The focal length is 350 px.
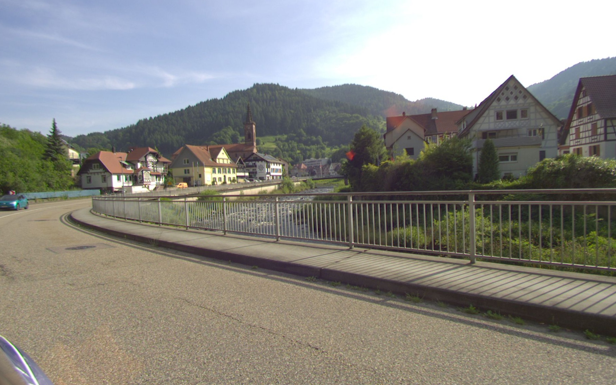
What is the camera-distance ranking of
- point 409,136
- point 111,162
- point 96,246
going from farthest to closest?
point 111,162 > point 409,136 > point 96,246

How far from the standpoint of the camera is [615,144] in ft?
137

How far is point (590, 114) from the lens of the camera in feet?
150

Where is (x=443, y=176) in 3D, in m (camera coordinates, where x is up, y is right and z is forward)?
(1.79, 15.36, 39.80)

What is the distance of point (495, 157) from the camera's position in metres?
38.0

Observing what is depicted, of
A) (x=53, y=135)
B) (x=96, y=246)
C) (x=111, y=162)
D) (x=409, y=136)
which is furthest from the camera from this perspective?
(x=111, y=162)

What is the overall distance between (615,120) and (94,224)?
53775mm

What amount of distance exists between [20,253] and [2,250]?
1.09 metres

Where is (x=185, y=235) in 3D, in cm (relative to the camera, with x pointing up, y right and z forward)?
(-140, -408, 1143)

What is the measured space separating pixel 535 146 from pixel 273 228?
40.7m

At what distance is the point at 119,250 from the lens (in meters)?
9.92

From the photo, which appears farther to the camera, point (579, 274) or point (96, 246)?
point (579, 274)

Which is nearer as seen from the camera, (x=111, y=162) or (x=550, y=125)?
(x=550, y=125)

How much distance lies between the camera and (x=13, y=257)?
9.11m

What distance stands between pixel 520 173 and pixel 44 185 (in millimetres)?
70416

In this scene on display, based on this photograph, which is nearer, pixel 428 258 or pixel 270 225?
pixel 270 225

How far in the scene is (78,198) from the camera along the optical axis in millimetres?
59224

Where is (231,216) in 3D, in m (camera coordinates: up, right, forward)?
(-0.69, -2.27, 10.17)

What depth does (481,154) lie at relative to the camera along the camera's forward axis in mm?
38438

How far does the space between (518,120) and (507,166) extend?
274 inches

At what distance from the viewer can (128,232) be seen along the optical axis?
13.2m

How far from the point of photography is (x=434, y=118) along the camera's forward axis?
7218 centimetres

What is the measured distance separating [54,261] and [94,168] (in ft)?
260
